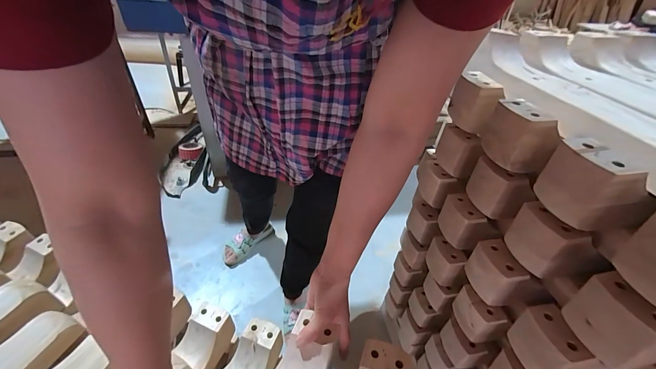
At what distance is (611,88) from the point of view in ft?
1.357

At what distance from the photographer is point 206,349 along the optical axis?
0.496 metres

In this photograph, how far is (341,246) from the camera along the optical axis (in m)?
0.380

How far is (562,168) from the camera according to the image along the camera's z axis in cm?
29.7

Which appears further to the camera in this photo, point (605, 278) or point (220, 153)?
point (220, 153)

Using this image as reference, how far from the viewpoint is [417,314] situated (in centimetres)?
62.6

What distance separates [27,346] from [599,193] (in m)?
0.753

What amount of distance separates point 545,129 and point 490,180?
9.1 centimetres

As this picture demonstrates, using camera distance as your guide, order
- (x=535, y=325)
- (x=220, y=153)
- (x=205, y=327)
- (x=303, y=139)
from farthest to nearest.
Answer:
(x=220, y=153)
(x=205, y=327)
(x=303, y=139)
(x=535, y=325)

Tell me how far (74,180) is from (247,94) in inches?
10.06

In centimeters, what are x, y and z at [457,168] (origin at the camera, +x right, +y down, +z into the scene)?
(22.1, -2.8, 48.7)

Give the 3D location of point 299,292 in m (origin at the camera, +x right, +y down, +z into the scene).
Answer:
(-0.096, 0.362, 0.953)

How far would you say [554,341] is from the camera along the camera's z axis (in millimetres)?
309

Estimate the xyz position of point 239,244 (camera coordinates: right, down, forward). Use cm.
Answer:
(-33.4, 22.8, 107.4)

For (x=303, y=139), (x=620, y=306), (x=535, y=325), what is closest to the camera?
(x=620, y=306)

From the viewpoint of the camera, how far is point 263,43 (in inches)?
10.42

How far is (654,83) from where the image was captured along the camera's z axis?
1.428 feet

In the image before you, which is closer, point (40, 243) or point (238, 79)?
point (238, 79)

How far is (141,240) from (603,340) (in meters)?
0.439

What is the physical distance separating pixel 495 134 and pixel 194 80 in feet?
3.566

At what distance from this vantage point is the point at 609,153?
0.274 metres

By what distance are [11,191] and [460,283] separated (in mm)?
2058

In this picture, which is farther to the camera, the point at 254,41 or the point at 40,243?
the point at 40,243
